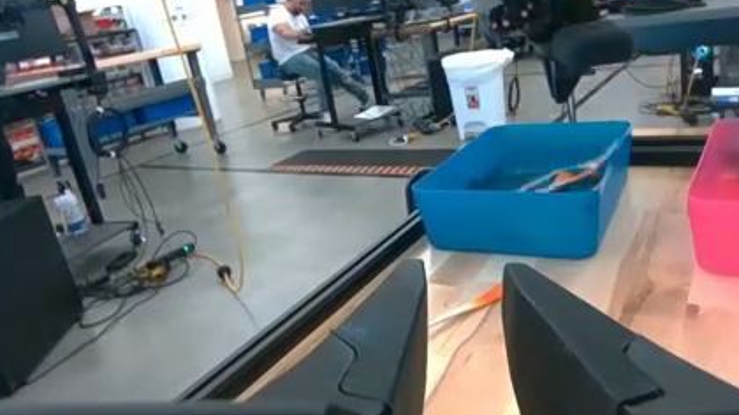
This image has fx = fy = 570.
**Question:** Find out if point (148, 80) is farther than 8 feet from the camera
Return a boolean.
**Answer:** True

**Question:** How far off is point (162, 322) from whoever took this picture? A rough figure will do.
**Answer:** 8 feet, roughly.

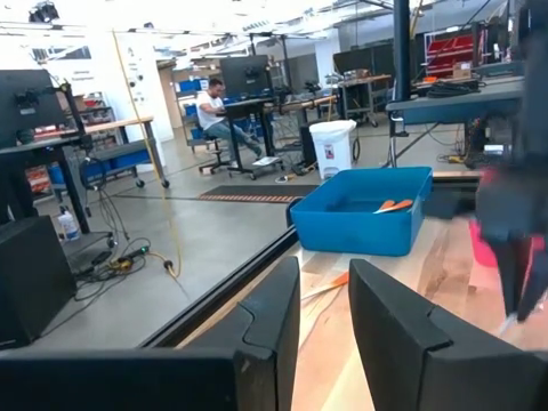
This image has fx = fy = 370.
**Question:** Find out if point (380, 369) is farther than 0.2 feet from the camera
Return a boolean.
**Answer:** True

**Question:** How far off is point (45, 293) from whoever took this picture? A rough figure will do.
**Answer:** 8 feet, roughly.

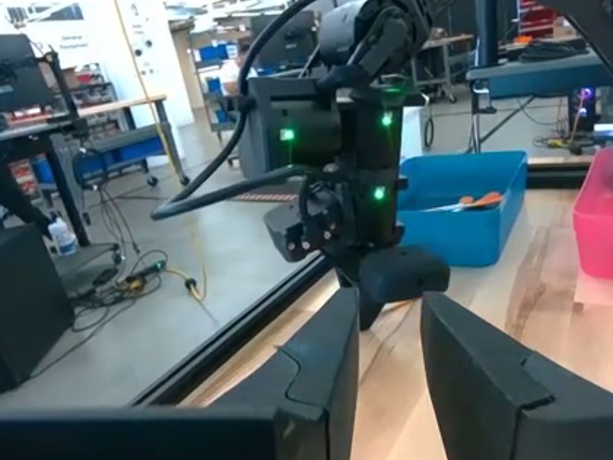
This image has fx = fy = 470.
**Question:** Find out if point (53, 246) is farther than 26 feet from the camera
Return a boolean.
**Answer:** False

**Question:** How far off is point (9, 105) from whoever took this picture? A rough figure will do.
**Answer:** 9 feet, roughly.

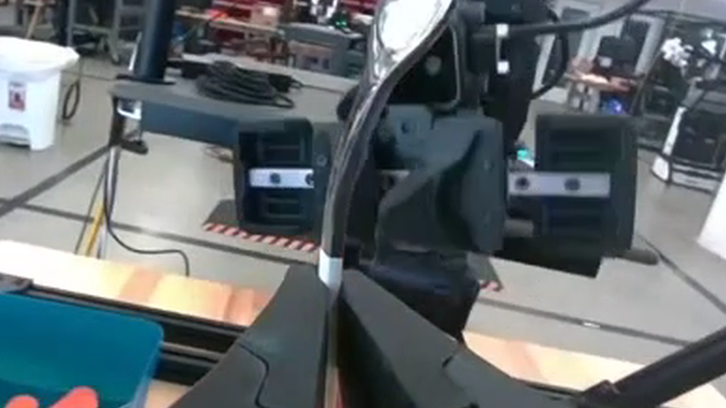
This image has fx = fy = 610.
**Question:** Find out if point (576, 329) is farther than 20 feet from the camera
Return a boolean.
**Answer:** False

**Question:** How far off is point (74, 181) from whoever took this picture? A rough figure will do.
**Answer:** 10 feet, roughly.

